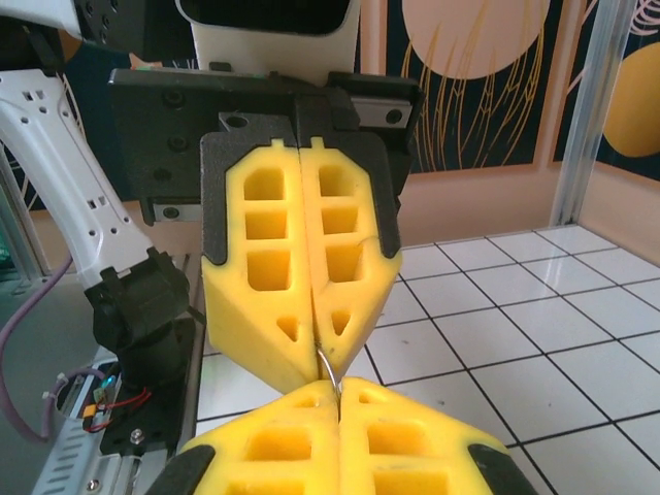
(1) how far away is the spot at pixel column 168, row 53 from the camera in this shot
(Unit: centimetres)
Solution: Approx. 20 centimetres
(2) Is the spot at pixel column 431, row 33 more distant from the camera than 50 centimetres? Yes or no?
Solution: Yes
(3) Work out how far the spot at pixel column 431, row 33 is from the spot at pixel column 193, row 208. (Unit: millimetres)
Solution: Approx. 651 millimetres
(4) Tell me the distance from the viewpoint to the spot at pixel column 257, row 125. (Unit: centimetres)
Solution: Approx. 12 centimetres
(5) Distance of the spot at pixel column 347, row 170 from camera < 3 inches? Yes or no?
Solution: No
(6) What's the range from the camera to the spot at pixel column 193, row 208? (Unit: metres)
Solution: Approx. 0.16 metres
